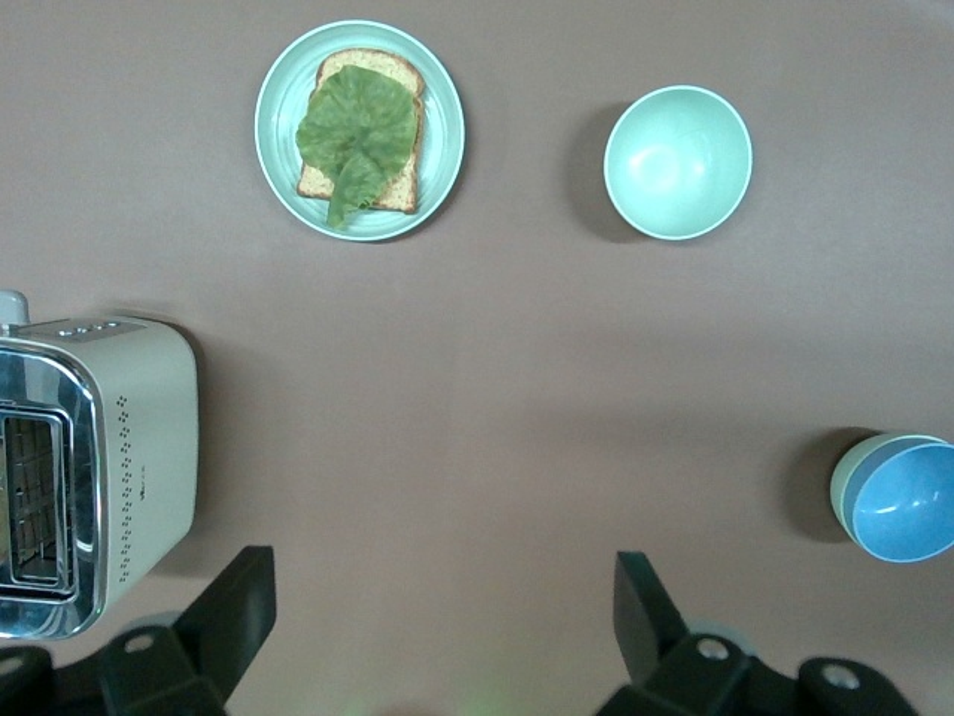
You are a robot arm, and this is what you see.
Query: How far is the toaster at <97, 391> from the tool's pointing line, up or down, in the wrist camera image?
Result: Up by 17 mm.
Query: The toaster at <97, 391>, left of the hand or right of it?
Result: Left.
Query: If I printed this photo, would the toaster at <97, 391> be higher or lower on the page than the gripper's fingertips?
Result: Higher.
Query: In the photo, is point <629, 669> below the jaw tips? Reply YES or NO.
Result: YES.
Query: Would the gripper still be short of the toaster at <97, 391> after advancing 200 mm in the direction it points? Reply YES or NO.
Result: YES.
